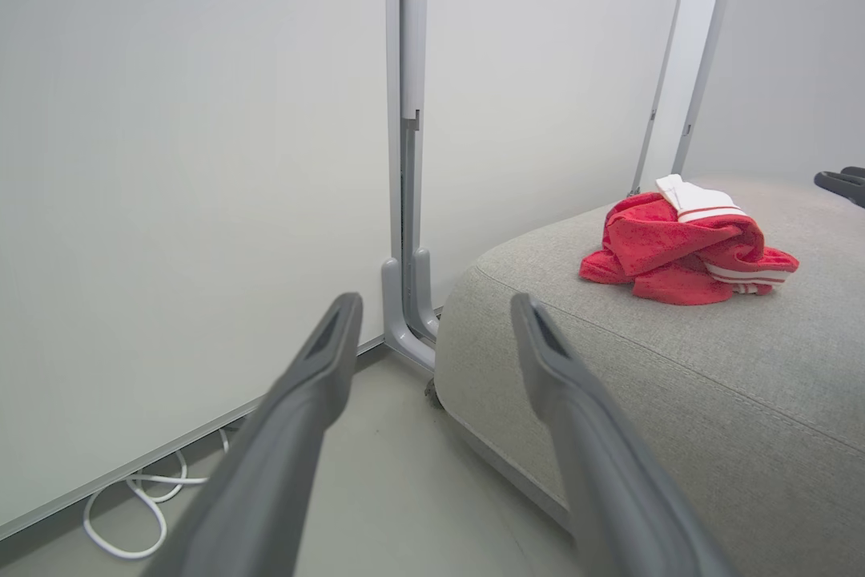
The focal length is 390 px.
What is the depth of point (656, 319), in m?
0.374
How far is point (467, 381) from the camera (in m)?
0.520
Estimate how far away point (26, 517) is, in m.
0.446
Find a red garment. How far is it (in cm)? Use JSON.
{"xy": [694, 261], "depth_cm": 38.2}
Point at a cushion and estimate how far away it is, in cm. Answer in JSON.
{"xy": [786, 391], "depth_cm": 29.5}
